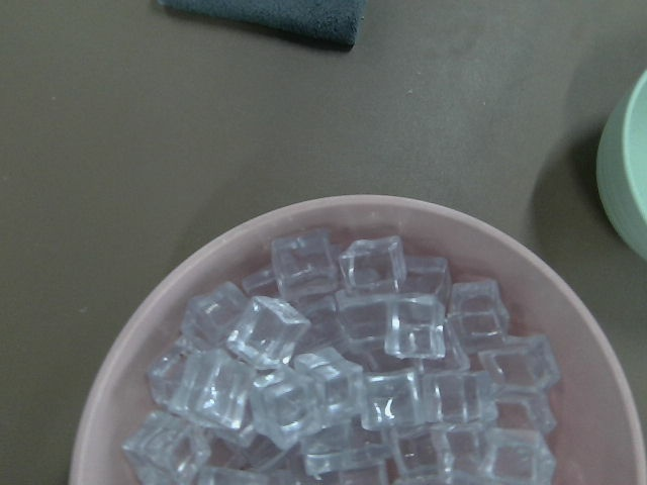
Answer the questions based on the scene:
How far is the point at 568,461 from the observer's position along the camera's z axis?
19.9 centimetres

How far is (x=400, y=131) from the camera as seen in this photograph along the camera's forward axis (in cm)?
28.2

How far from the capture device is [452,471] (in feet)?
0.68

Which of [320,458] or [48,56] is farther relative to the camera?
[48,56]

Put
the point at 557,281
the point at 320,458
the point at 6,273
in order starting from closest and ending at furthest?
1. the point at 557,281
2. the point at 320,458
3. the point at 6,273

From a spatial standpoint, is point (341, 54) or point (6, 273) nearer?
point (6, 273)

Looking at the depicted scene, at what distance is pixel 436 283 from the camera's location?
0.675 ft

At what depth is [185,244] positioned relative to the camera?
264 millimetres

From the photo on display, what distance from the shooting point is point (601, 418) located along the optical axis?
18.2 centimetres

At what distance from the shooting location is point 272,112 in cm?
27.7

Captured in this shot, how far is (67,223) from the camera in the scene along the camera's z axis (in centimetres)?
26.0

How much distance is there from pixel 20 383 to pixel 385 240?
0.680 ft

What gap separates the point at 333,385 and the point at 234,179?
137 mm

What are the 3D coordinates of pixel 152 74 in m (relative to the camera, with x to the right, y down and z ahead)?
(-0.102, -0.098, 0.275)

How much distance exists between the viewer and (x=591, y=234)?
0.927ft

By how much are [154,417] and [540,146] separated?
0.850 feet

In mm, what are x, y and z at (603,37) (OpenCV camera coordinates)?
(180, -132, 301)

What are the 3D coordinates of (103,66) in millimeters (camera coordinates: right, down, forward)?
(-130, -103, 273)

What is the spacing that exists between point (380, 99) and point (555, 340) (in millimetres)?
168

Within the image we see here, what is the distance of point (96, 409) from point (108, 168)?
6.05 inches

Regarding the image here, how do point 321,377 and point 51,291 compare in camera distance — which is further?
point 51,291

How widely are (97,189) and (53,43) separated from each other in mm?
92

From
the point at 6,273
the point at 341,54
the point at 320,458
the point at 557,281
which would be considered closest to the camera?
the point at 557,281
